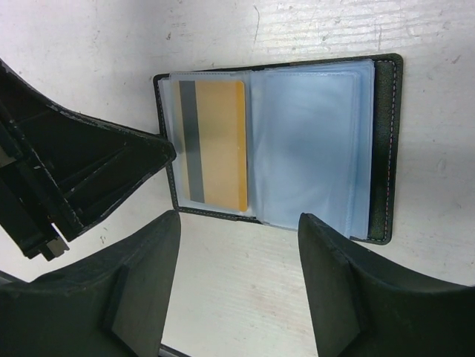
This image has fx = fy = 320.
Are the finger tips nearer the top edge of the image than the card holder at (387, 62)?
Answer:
no
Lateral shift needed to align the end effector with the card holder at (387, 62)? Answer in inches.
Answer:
right by 2.9 in
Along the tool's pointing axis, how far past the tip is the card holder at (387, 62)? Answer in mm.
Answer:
64 mm
